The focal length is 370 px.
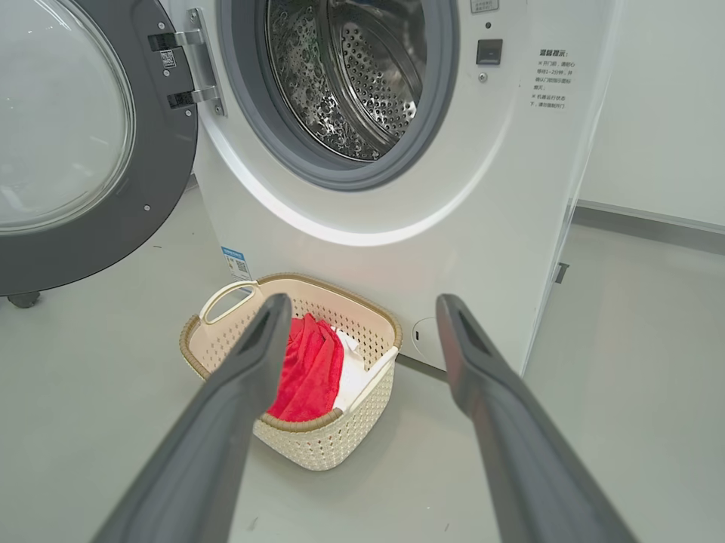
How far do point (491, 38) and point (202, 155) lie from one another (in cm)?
43.4

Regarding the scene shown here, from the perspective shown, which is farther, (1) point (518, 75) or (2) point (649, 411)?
(2) point (649, 411)

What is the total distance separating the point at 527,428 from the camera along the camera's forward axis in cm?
7.0

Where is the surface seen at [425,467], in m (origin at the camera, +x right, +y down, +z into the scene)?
(0.083, 0.261, 0.475)

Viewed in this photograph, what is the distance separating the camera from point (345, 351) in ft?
1.89

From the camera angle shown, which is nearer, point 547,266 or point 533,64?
point 533,64

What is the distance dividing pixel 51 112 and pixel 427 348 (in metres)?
0.55

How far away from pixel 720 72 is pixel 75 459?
4.026ft

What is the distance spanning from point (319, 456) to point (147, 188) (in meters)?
0.42

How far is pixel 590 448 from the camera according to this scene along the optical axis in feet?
1.58

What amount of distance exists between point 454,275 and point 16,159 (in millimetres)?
509

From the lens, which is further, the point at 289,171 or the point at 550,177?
the point at 289,171

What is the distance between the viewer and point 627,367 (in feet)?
1.94

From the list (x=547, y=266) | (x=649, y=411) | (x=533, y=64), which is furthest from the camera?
(x=649, y=411)

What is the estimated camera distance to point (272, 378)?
8.8 centimetres

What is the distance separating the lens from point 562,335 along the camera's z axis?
66.1cm

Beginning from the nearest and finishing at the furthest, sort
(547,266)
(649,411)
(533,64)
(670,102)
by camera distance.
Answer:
(533,64)
(547,266)
(649,411)
(670,102)

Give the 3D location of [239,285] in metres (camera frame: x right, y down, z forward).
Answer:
(-0.191, 0.022, 0.567)

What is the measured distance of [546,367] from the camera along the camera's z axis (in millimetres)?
605

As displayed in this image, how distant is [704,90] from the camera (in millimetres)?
682

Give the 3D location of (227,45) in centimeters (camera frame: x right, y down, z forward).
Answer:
(-16.5, -27.6, 46.3)

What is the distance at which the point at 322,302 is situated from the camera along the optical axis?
57.9cm

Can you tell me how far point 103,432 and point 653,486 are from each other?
76.9cm
